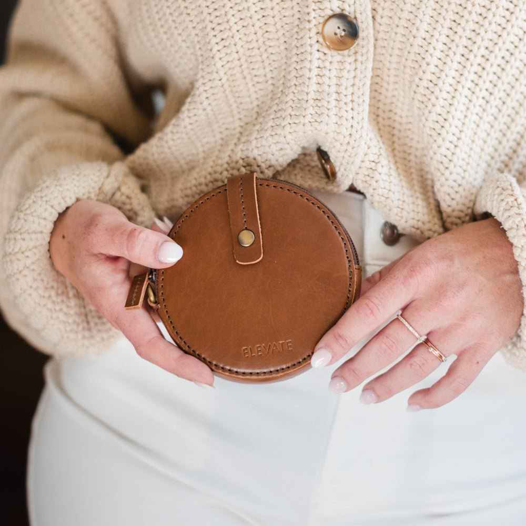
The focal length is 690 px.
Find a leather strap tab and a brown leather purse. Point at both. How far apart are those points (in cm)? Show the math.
Leather strap tab: at (244, 218), depth: about 37.2 cm
Brown leather purse: at (254, 279), depth: about 36.7 cm
Offset in the image plane: about 3.3 cm
Depth offset = 37.2 - 36.7 = 0.5 cm
Total distance = sqrt(offset in the image plane^2 + depth offset^2) = sqrt(3.3^2 + 0.5^2) = 3.3 cm
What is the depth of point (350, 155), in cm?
39.4
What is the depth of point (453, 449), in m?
0.429
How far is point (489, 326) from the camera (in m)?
0.375
